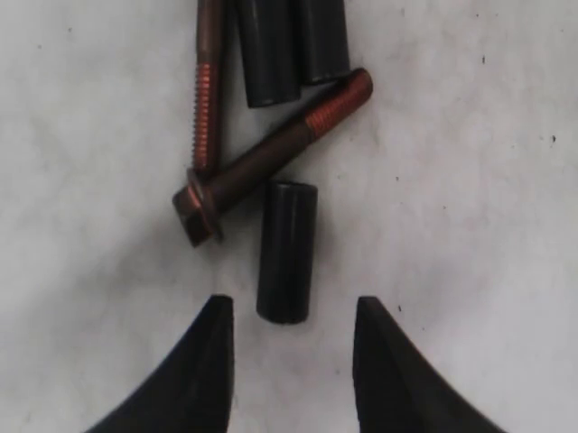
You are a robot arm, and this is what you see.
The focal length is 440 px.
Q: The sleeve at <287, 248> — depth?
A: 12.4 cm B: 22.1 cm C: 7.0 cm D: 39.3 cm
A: A
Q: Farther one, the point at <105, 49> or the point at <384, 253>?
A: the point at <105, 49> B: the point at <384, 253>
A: B
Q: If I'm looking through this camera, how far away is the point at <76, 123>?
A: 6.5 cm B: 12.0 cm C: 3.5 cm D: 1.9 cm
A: B
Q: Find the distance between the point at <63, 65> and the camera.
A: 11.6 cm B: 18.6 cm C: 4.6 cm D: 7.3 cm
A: A
